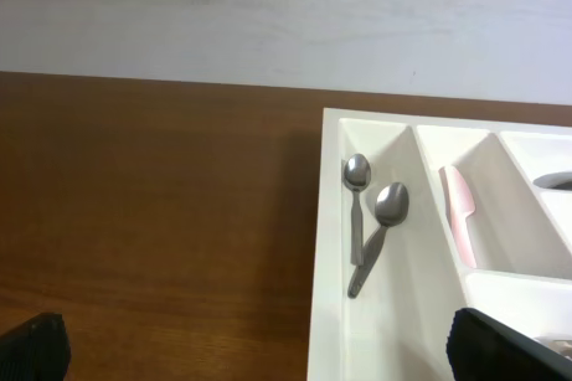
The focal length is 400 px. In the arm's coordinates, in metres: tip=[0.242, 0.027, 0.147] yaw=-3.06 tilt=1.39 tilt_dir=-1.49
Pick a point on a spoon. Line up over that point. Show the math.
Spoon: at (357, 168)
Going straight down, the gripper lands: below the image
Gap right in the image ≈ 0.100 m
Gap up in the image ≈ 0.285 m
Image right, in the arm's axes = (cos(yaw), sin(yaw)) = (cos(-3.06), sin(-3.06)) = (-0.997, -0.082)
Image up, in the arm's axes = (-sin(yaw), cos(yaw)) = (0.082, -0.997)
Move = gap right × image right + gap up × image up = 0.100 × (-0.997, -0.082) + 0.285 × (0.082, -0.997) = (-0.076, -0.292) m
Goal = tip + move = (0.242, 0.027) + (-0.076, -0.292) = (0.166, -0.265) m
Length of the move = √((-0.076)² + (-0.292)²) = 0.302 m
Lined up to begin with (within 0.02 m)? 0.302 ≥ 0.02, so no
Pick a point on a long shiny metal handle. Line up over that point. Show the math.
Long shiny metal handle: at (372, 250)
Going straight down, the gripper lands: below the image
Gap right in the image ≈ 0.096 m
Gap up in the image ≈ 0.186 m
Image right, in the arm's axes = (cos(yaw), sin(yaw)) = (cos(-3.06), sin(-3.06)) = (-0.997, -0.082)
Image up, in the arm's axes = (-sin(yaw), cos(yaw)) = (0.082, -0.997)
Move = gap right × image right + gap up × image up = 0.096 × (-0.997, -0.082) + 0.186 × (0.082, -0.997) = (-0.080, -0.193) m
Goal = tip + move = (0.242, 0.027) + (-0.080, -0.193) = (0.162, -0.166) m
Length of the move = √((-0.080)² + (-0.193)²) = 0.209 m
Lined up to begin with (within 0.02 m)? 0.209 ≥ 0.02, so no
